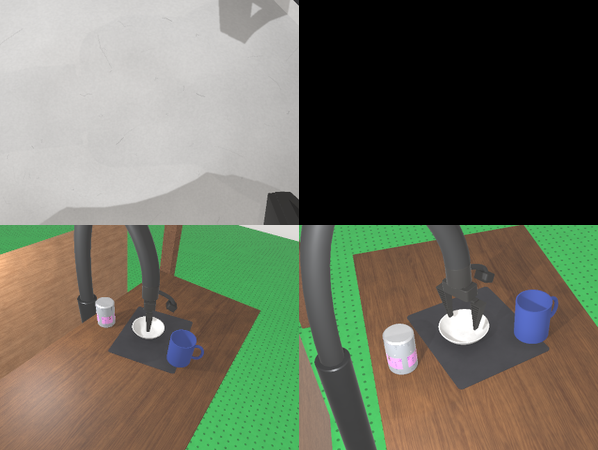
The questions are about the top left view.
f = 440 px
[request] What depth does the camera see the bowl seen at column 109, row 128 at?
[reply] 150 mm
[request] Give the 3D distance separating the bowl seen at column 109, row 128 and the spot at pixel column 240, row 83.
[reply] 46 mm
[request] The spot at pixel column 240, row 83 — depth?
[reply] 139 mm
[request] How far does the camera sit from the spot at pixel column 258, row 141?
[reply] 146 mm
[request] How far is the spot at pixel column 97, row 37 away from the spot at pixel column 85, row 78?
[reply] 14 mm
